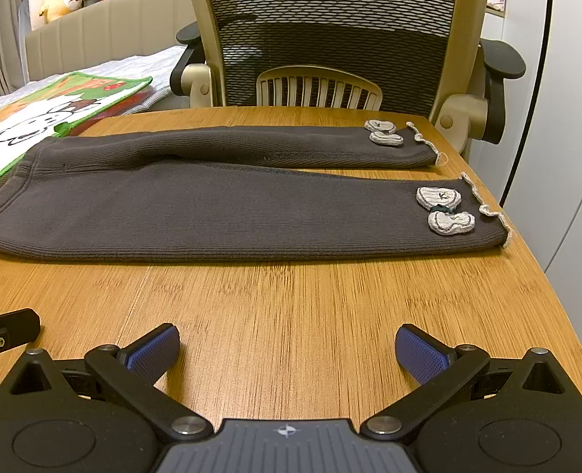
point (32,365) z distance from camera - 6.4 cm
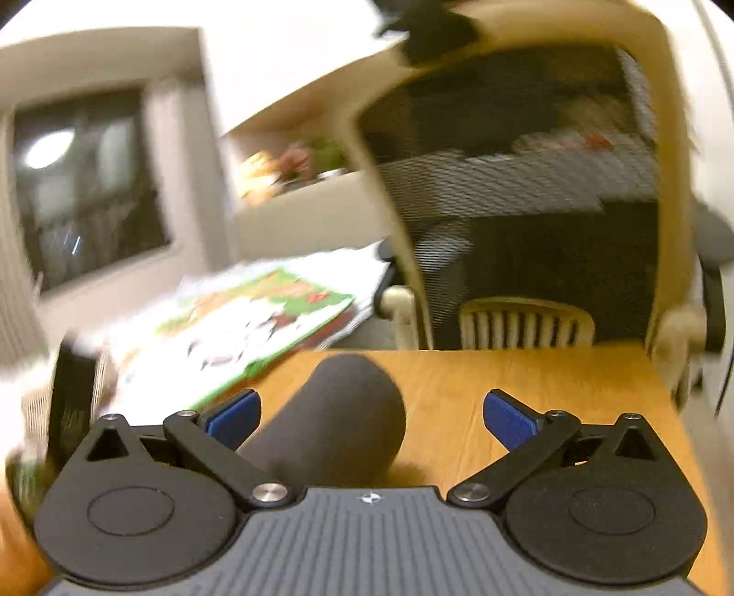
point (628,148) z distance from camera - 24.0 cm
